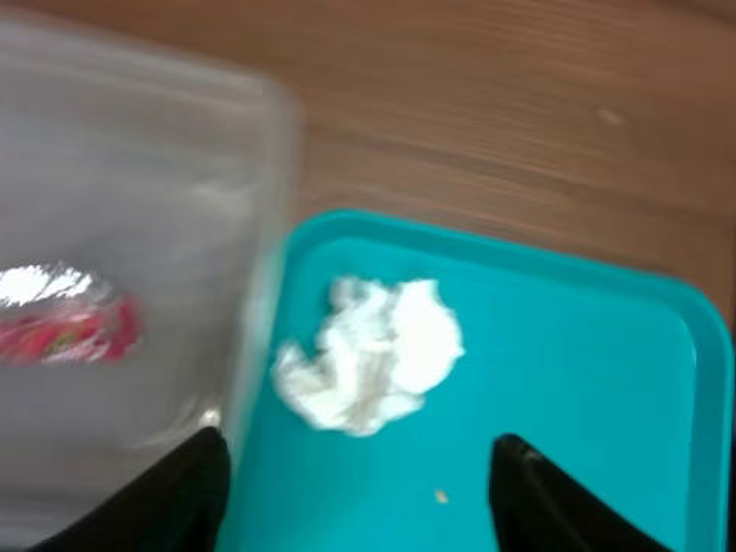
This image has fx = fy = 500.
**Question:** In the actual world, the red-and-silver wrapper @ (x=16, y=325) is how far from the teal tray @ (x=591, y=414)?
**Answer:** The direct distance between the red-and-silver wrapper @ (x=16, y=325) and the teal tray @ (x=591, y=414) works out to 34.2 cm.

**Question:** Is the spot at (x=543, y=207) less than 80 cm away from where the picture was taken?
**Answer:** yes

**Question:** Does the camera see the teal tray @ (x=591, y=414) at a greater distance than the crumpled tissue @ (x=371, y=356)?
**Answer:** yes

**Question:** What is the direct line distance between the crumpled tissue @ (x=371, y=356) and the spot at (x=2, y=235)?
**Answer:** The crumpled tissue @ (x=371, y=356) and the spot at (x=2, y=235) are 21.4 cm apart.

**Question:** Can you tell me whether the spot at (x=548, y=138) or the red-and-silver wrapper @ (x=16, y=325) is closer to the camera?
**Answer:** Of the spot at (x=548, y=138) and the red-and-silver wrapper @ (x=16, y=325), the one in front from the camera's view is the red-and-silver wrapper @ (x=16, y=325).

**Question:** Give me the depth of the spot at (x=2, y=235).
**Answer:** The camera is separated from the spot at (x=2, y=235) by 27.0 cm.

